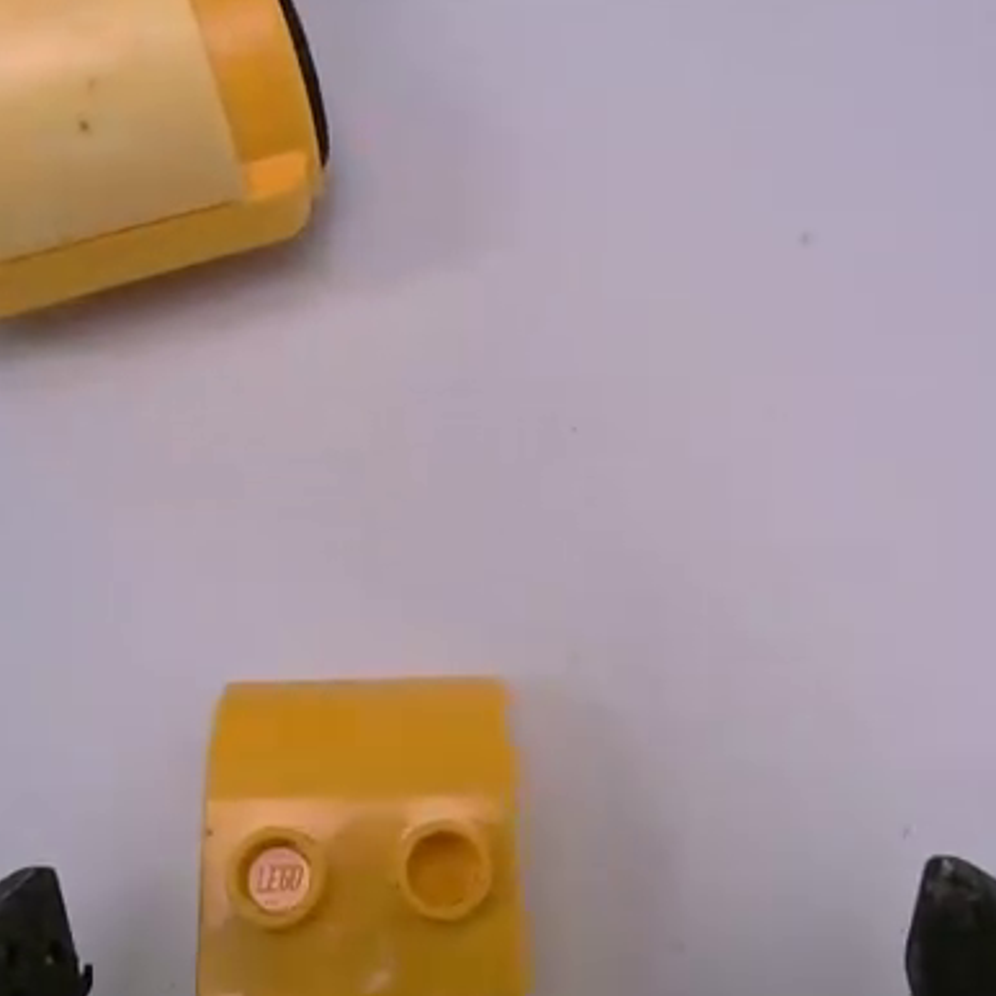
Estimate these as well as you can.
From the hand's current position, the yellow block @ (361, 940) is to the left.
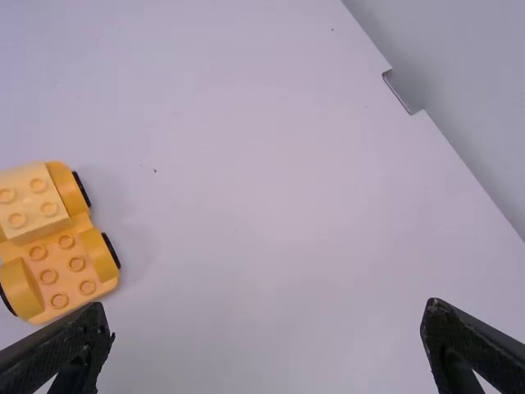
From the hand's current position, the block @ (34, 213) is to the left.
